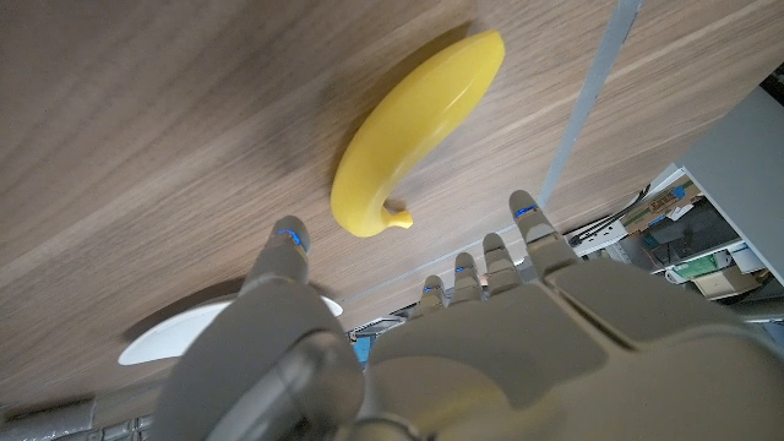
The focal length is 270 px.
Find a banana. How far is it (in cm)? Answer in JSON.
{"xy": [418, 136], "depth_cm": 15.0}
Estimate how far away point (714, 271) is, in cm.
130.9
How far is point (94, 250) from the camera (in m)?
0.18
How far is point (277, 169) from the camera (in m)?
0.17
